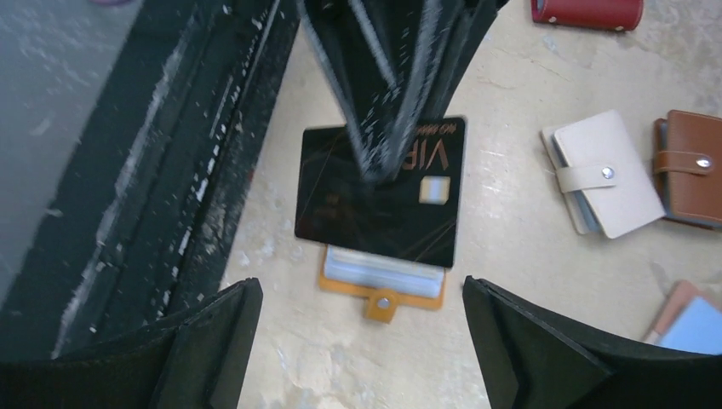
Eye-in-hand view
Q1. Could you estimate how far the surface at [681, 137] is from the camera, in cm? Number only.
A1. 33.4

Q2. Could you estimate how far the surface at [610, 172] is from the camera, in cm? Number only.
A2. 31.7

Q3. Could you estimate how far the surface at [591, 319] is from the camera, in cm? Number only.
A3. 31.3

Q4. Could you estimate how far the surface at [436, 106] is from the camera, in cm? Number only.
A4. 13.7

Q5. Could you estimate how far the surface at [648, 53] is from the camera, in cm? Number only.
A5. 38.3

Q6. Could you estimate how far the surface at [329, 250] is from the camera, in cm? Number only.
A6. 29.2

